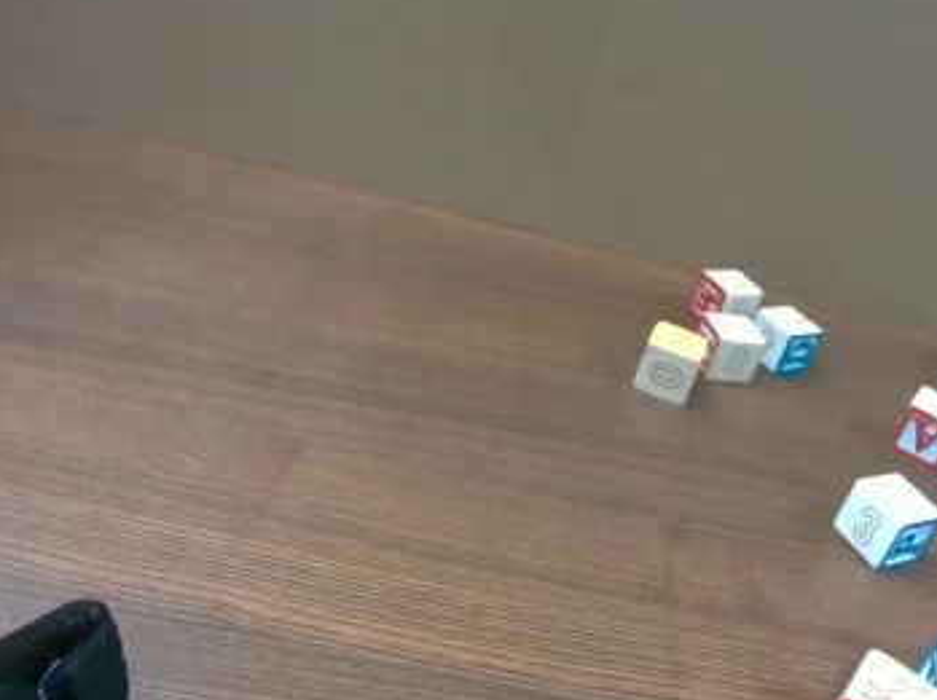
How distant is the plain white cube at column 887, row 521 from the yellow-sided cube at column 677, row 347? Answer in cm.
~13.9 cm
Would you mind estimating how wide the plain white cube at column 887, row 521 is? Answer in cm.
~4.4 cm
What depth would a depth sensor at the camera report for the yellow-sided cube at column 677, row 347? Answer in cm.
~47.0 cm
